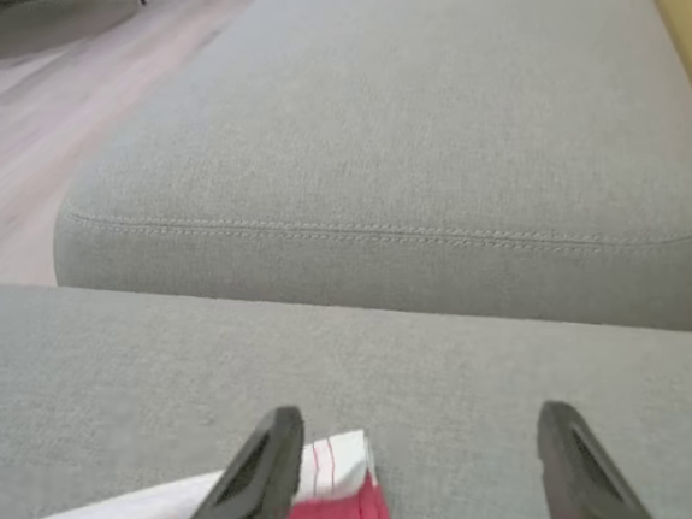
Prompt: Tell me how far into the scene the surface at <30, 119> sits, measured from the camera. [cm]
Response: 163 centimeters

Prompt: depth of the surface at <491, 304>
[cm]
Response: 42 centimeters

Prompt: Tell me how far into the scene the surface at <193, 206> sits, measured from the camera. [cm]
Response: 48 centimeters

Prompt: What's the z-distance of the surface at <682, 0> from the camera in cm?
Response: 82 centimeters

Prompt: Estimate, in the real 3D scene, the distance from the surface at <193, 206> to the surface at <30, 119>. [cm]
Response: 136 centimeters

